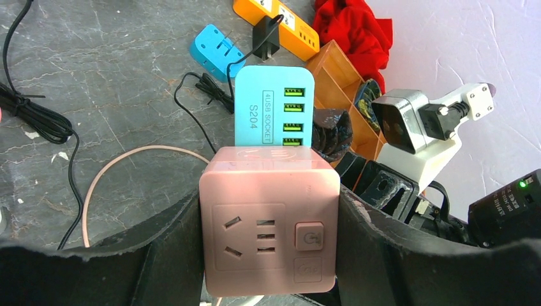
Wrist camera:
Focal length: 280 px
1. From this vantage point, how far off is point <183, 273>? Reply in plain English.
Point <183, 273> appears at a camera distance of 9.7 centimeters.
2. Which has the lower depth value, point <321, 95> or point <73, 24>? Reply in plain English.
Between point <321, 95> and point <73, 24>, the lens is nearest to point <73, 24>.
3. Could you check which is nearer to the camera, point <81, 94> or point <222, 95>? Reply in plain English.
For point <81, 94> versus point <222, 95>, closer to the camera is point <81, 94>.
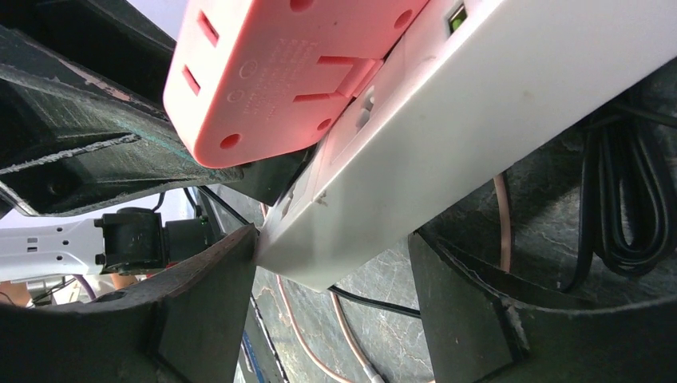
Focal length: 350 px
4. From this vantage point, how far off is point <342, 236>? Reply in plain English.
Point <342, 236> appears at a camera distance of 10.8 centimeters.
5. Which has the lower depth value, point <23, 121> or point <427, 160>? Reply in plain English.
Between point <23, 121> and point <427, 160>, the lens is nearest to point <427, 160>.
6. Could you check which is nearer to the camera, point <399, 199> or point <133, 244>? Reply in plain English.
For point <399, 199> versus point <133, 244>, closer to the camera is point <399, 199>.
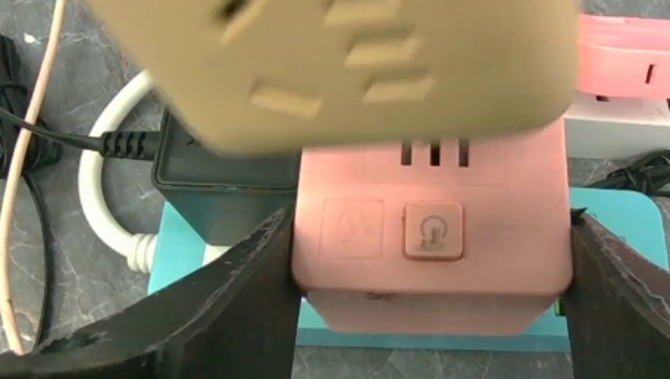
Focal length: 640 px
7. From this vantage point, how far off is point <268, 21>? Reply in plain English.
Point <268, 21> appears at a camera distance of 6.5 centimeters.
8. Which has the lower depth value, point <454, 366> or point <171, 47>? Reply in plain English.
Between point <454, 366> and point <171, 47>, the lens is nearest to point <171, 47>.
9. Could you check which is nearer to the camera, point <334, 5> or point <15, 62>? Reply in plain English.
For point <334, 5> versus point <15, 62>, closer to the camera is point <334, 5>.
